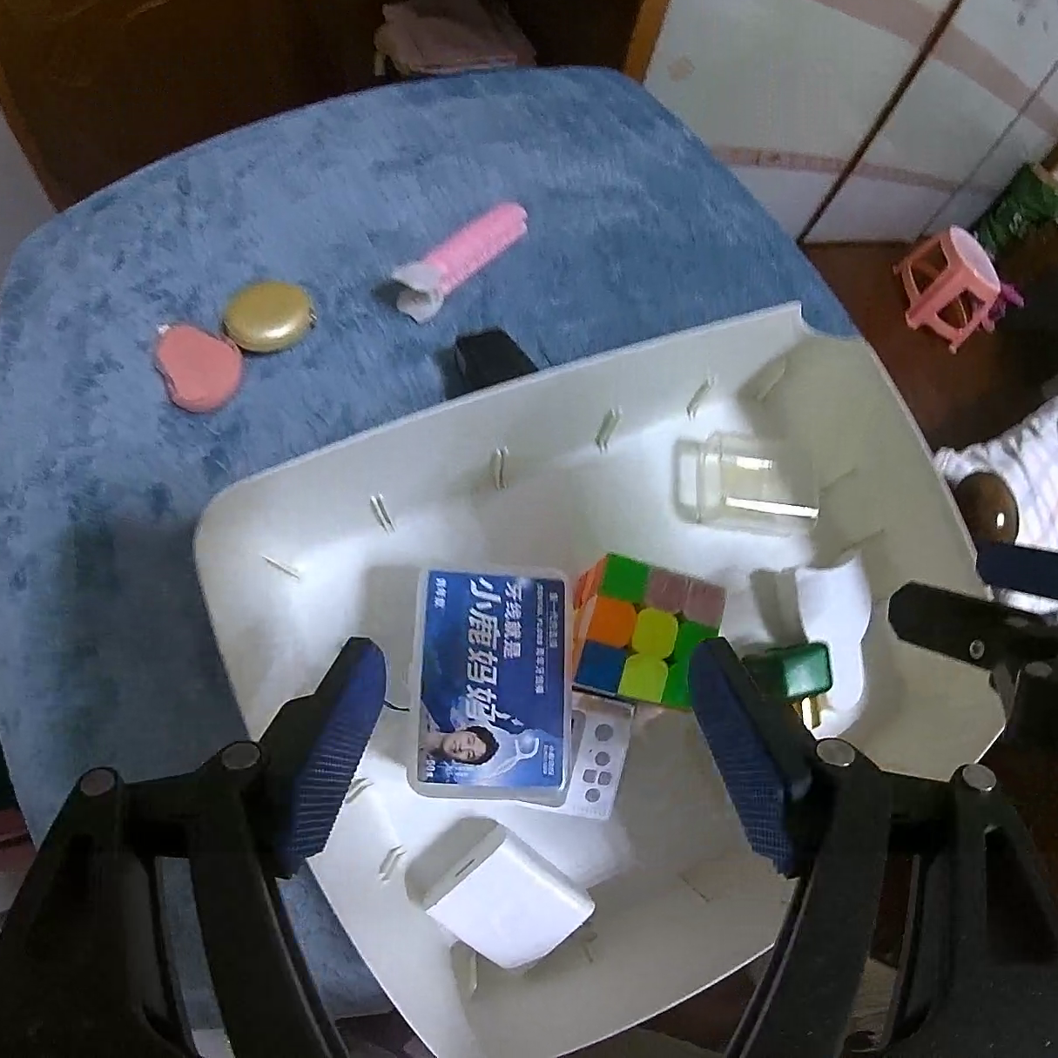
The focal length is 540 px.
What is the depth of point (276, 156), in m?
0.32
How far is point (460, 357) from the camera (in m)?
0.26
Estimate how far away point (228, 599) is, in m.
0.16
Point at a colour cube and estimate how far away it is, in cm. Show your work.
Pixel: (639, 616)
Endpoints: (621, 696), (659, 567)
Apparent span = √((659 - 621)² + (696 - 567)²) = 134 px
Actual span ≈ 5.1 cm
Distance = focal length × actual span / apparent span = 540 × 5.1 / 134 = 20.6 cm
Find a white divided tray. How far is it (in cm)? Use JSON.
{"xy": [566, 466], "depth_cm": 26.5}
